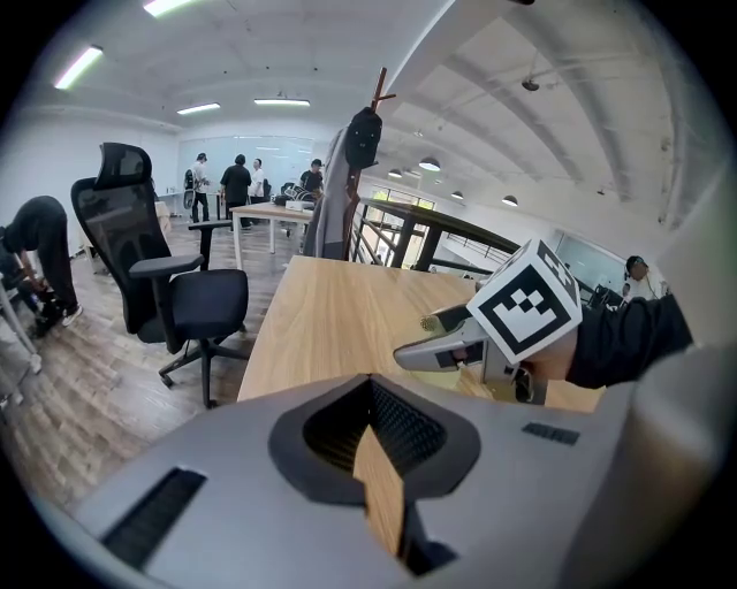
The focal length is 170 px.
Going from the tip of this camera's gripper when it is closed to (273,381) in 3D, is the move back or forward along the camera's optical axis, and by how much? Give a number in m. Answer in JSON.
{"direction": "forward", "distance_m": 0.089}

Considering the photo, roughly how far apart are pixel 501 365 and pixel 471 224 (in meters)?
0.910

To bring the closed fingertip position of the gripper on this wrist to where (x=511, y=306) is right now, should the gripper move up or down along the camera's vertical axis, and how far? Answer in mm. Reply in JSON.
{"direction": "up", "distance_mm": 42}

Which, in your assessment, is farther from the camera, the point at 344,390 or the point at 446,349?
the point at 446,349

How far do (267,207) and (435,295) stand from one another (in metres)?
1.795

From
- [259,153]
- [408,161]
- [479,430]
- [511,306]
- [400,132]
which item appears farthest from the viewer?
[408,161]

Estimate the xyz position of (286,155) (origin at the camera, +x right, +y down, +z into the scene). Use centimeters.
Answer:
(-211.6, -352.1, 360.5)

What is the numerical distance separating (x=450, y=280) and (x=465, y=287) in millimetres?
72

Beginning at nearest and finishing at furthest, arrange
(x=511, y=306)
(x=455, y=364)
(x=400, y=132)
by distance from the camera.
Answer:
(x=511, y=306) → (x=455, y=364) → (x=400, y=132)

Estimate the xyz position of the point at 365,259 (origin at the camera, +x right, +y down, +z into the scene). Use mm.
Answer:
(-18, -293, 1602)

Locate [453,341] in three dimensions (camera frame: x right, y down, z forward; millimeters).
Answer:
(81, 48, 152)

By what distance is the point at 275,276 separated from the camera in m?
1.837

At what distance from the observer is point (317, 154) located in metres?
3.797

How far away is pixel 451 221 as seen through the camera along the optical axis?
0.766 m

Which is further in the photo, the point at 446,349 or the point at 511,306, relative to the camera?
the point at 446,349

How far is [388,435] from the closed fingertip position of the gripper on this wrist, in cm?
4.2

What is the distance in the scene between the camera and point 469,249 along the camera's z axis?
6186 millimetres

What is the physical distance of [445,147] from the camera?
4091 mm

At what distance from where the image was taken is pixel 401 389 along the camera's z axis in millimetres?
79

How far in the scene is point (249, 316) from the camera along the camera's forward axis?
1219 mm

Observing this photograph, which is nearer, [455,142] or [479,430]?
[479,430]

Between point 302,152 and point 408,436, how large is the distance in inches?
214.29

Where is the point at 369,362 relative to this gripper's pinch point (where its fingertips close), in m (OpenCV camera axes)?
(-0.006, 0.062, 0.154)

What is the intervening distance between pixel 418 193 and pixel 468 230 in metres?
6.537

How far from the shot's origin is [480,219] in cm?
560.5

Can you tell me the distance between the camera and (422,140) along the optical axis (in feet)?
13.553

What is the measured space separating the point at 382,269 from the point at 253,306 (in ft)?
4.133
